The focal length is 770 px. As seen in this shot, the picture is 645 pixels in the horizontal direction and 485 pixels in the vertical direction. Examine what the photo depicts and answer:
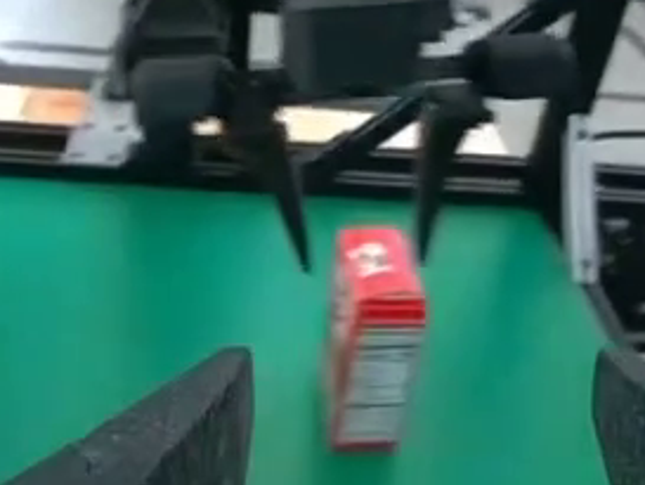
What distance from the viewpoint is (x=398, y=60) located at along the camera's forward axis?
0.991ft

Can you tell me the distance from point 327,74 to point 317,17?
23 mm

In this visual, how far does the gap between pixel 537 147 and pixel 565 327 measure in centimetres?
19.6

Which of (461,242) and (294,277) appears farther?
(461,242)

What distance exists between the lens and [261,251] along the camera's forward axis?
634 mm

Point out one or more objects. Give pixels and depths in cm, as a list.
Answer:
- pink-red cereal box (374, 339): 42.5 cm

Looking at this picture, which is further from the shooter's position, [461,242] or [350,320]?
[461,242]

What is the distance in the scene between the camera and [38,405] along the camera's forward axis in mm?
481

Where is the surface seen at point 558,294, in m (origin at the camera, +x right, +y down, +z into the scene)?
(0.200, 0.044, 0.637)

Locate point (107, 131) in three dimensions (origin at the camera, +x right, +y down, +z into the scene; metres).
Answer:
(-0.199, -0.103, 0.721)

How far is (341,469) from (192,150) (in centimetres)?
34.7

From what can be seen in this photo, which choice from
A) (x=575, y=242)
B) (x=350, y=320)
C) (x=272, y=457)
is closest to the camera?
(x=350, y=320)

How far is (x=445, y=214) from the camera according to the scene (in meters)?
0.714

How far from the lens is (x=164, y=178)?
69.3 centimetres

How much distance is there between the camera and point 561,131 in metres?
0.694

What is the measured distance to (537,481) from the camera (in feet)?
1.572

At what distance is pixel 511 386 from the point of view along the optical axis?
1.788ft

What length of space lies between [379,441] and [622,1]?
41.3cm
